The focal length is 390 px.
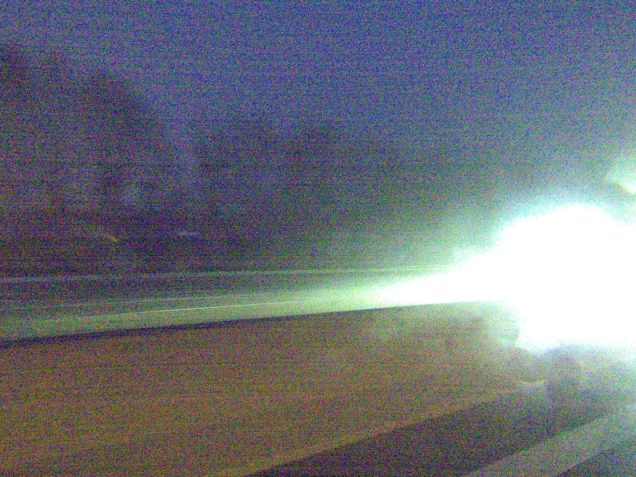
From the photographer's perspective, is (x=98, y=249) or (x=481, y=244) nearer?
(x=98, y=249)

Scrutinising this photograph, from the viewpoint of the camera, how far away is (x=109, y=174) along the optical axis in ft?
119

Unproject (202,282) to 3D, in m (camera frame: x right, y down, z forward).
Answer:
(-8.52, 3.08, 28.77)

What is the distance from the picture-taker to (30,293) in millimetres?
23272

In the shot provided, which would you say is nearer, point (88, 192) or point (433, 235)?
point (88, 192)

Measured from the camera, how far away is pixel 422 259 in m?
45.9

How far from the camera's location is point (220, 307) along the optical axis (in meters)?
13.5

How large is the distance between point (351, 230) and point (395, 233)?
7.17m

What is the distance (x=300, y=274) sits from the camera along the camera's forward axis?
109 ft

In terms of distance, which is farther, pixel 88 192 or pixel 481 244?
pixel 481 244

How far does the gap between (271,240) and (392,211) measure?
16.0 meters

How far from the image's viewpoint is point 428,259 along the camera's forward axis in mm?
45875

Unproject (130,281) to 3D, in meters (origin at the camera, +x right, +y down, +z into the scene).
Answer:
(-12.69, 2.82, 26.37)

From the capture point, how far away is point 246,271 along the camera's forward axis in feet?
100

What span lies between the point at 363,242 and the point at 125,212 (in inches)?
964

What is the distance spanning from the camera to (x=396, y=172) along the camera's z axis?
47596mm

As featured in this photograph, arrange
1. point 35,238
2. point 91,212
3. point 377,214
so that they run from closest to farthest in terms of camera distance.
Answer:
point 35,238, point 91,212, point 377,214

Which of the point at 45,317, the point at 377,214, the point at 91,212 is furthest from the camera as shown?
the point at 377,214

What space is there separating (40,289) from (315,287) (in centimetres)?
1702

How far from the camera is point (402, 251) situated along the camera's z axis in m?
45.5

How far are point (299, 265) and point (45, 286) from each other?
19.7m

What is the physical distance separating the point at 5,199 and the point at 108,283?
499 inches

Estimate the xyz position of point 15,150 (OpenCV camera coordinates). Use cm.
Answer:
(-2771, -774, 3568)
